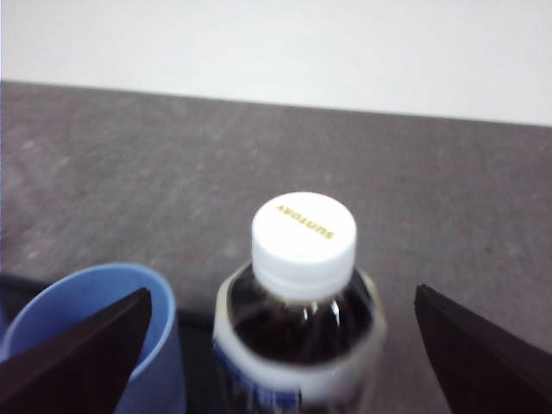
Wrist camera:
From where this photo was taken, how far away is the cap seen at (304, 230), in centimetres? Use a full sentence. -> From the viewpoint of this photo, the cap seen at (304, 230) is 11.1 cm away.
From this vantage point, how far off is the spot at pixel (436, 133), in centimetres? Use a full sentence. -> From the viewpoint of this photo, the spot at pixel (436, 133) is 57.1 cm away.
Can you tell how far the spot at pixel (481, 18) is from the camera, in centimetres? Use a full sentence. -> The spot at pixel (481, 18) is at a depth of 52.2 cm.
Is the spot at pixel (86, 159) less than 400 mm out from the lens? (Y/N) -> N
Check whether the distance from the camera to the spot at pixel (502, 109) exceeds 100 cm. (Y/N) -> N
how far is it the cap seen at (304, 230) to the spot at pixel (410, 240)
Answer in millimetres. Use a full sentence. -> The segment joining the cap seen at (304, 230) and the spot at pixel (410, 240) has a length of 316 mm.
